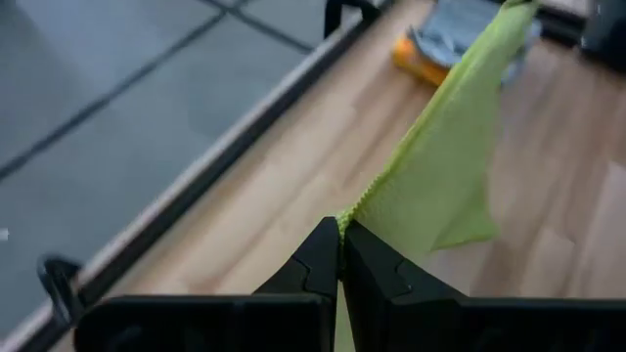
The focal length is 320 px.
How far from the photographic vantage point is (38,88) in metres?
1.672

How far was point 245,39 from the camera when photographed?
1.856 metres

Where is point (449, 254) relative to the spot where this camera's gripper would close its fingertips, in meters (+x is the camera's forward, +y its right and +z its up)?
(0.258, 0.146, -0.069)

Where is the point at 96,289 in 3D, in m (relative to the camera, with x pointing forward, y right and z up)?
(0.347, -0.242, -0.123)

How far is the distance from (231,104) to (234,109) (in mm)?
37

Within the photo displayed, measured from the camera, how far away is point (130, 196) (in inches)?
54.21

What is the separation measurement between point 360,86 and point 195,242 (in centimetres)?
33.0

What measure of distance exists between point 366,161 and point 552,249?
9.56 inches

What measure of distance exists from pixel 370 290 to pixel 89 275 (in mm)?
391

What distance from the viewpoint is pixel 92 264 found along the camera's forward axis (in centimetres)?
35.4

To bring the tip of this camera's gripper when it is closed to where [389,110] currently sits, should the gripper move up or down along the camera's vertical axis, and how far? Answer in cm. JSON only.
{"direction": "up", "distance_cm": 12.2}

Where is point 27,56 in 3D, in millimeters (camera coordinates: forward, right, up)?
(1791, -1640, 701)

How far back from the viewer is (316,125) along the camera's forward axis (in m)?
0.459

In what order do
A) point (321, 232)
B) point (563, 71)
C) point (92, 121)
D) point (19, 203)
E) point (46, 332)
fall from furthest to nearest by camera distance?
1. point (92, 121)
2. point (19, 203)
3. point (563, 71)
4. point (46, 332)
5. point (321, 232)

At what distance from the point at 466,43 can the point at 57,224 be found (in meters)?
1.601

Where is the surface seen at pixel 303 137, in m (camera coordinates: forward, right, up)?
(0.450, -0.016, 0.059)

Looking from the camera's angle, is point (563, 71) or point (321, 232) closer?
point (321, 232)

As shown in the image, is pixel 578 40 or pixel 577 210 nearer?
pixel 577 210

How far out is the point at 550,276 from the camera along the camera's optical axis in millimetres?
354

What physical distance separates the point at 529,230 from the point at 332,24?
1.538ft

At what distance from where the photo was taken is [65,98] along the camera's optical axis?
1640 mm

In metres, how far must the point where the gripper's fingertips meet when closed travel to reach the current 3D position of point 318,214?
0.285

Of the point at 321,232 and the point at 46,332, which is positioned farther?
the point at 46,332

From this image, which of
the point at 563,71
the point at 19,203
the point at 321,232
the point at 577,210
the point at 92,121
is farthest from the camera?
the point at 92,121

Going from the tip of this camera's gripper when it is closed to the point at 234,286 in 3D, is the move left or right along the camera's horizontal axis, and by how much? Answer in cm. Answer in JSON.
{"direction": "left", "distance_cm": 10.1}

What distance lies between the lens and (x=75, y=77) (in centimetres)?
171.4

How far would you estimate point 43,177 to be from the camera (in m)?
1.415
